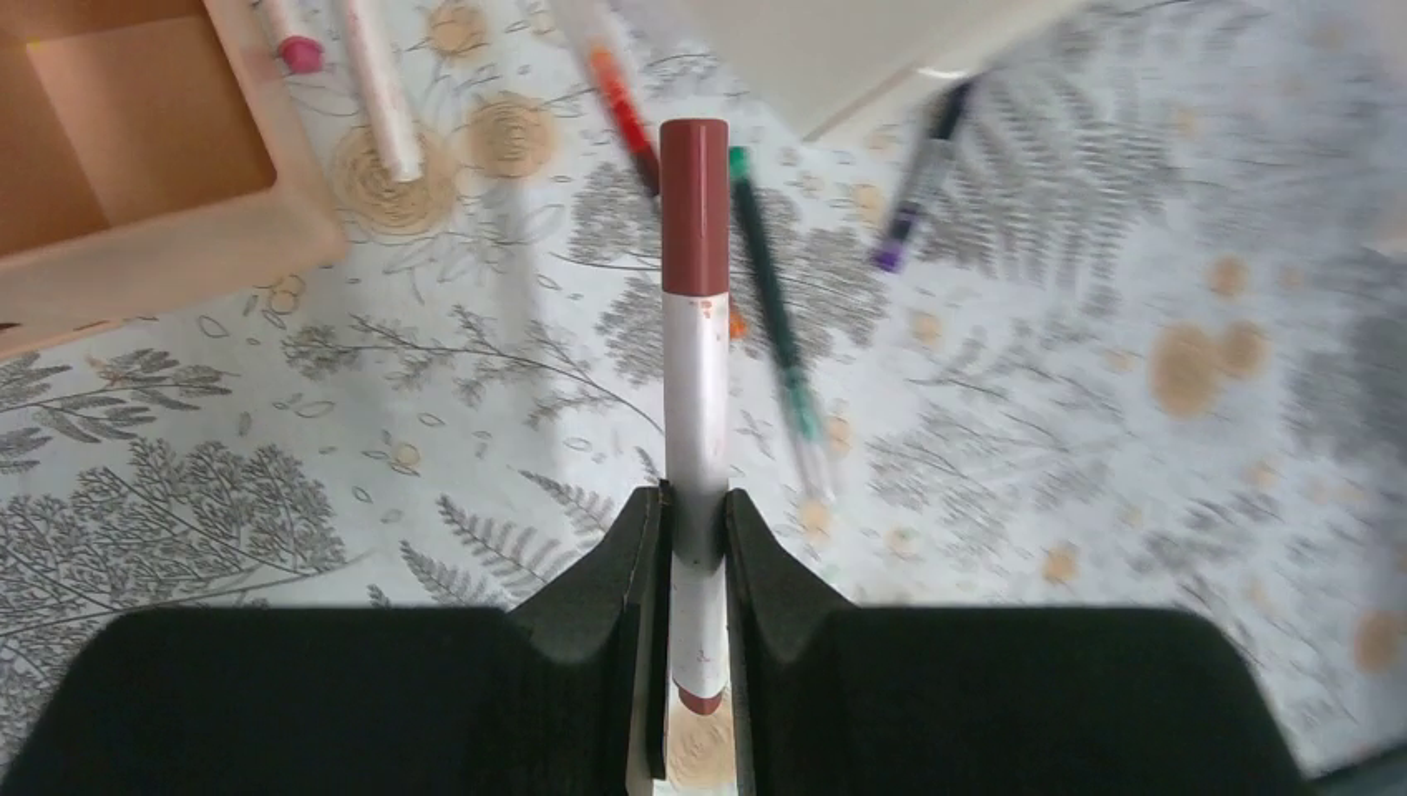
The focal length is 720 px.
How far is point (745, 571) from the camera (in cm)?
9.6
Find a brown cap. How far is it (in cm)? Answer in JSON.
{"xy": [691, 136], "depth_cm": 12.0}
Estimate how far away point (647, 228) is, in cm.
26.5
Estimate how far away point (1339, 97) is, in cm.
37.8
